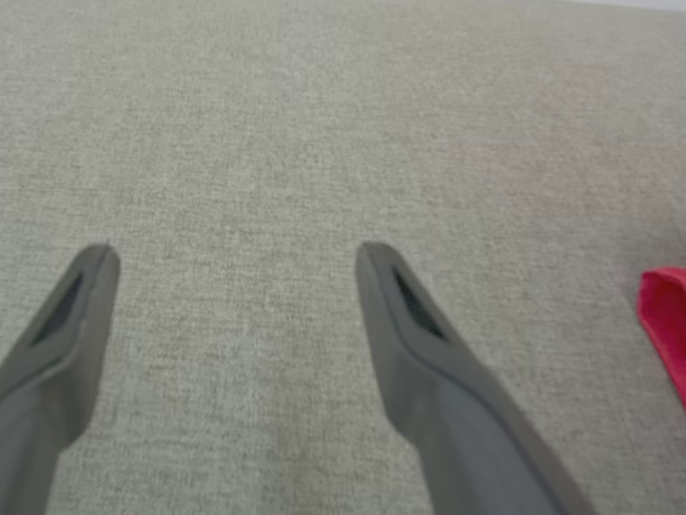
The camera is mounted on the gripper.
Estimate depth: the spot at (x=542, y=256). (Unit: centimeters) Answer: 20.9 centimeters
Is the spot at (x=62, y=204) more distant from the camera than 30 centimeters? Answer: Nope
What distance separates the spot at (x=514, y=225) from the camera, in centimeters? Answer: 21.7 centimeters
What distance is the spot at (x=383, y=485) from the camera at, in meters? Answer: 0.154 meters
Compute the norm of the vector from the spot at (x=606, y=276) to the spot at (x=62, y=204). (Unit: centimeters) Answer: 17.7 centimeters
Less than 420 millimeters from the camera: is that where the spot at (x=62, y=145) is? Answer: Yep
